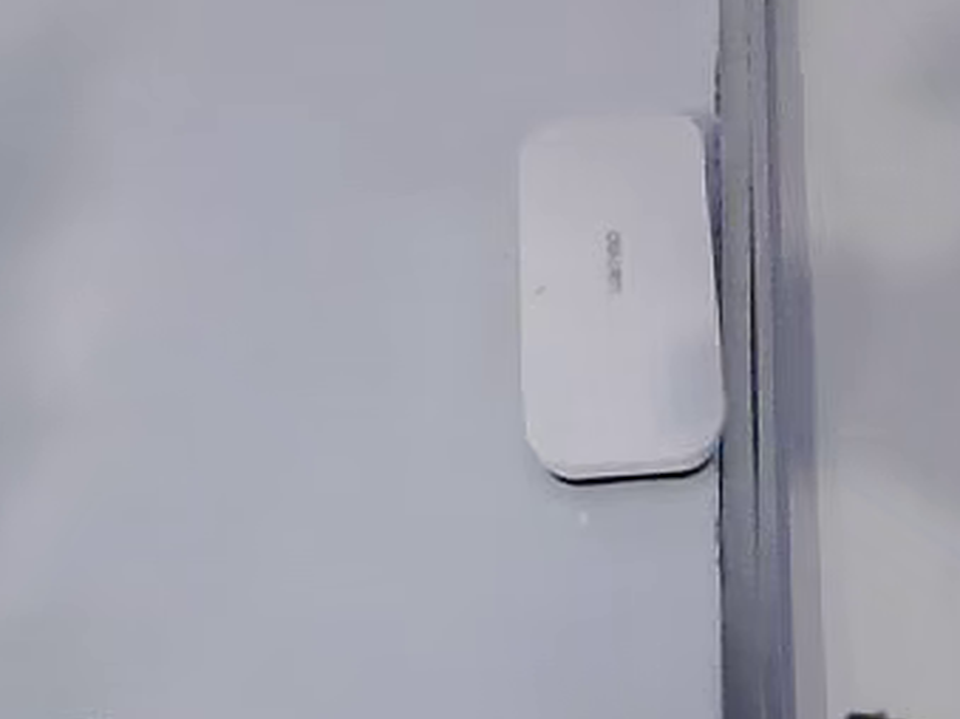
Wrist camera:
Planning a pinch grasp on the white eraser: how wide is it? [mm]
=> Somewhere near 61 millimeters.
At what distance from the camera does the white eraser appear? [mm]
=> Depth: 449 millimeters.
